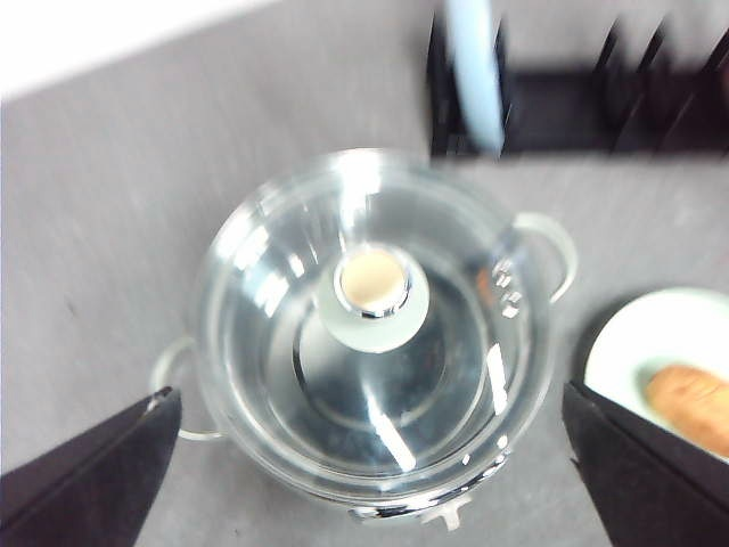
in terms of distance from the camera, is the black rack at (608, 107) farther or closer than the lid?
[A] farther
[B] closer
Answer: A
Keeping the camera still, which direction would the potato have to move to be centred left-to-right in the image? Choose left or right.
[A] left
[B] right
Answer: A
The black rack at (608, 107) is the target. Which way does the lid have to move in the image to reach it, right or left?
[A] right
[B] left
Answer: A
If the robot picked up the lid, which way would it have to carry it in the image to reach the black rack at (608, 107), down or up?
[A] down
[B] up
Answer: B
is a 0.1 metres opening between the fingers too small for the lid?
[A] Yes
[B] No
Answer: A
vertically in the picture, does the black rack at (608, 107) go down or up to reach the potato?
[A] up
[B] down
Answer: B
